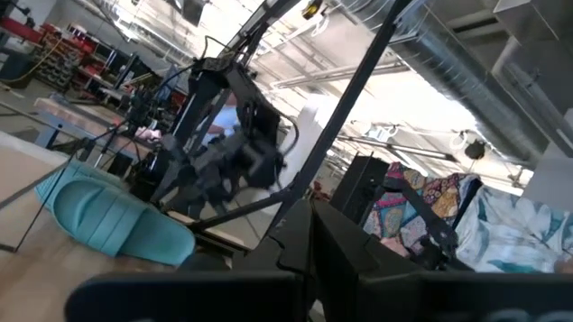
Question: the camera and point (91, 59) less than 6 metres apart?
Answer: yes

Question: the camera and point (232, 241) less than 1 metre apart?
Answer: yes

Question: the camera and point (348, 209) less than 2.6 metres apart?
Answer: no

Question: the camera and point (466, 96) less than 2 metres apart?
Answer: no

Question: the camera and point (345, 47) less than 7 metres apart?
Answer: yes

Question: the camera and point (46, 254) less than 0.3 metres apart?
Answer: no

